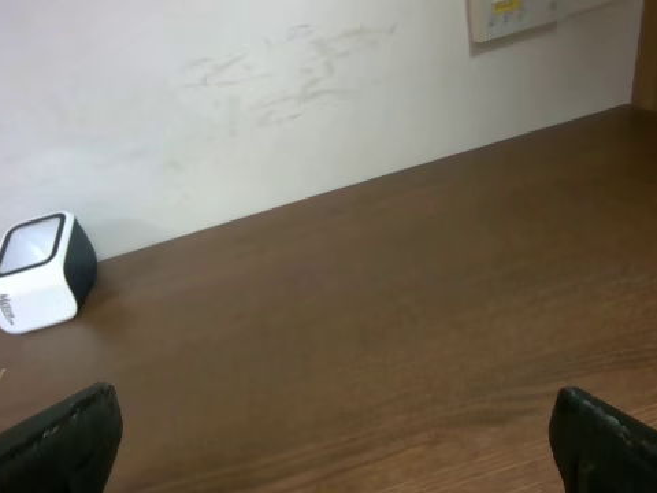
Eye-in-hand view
* **the point at (0, 170) depth estimate:** 54.3cm
* **the point at (121, 388) range from camera:** 37.7cm
* **range the point at (121, 388) to the point at (615, 40):** 72.5cm
* **the point at (73, 191) or the point at (437, 233) nearer camera:** the point at (437, 233)
* **the point at (582, 266) depth value:** 36.5cm
* **distance the point at (437, 233) to the point at (582, 266):** 14.3cm
* **farther item, the point at (615, 40) vs the point at (526, 289):** the point at (615, 40)
* **the point at (0, 170) distance from the point at (73, 191):** 8.2cm
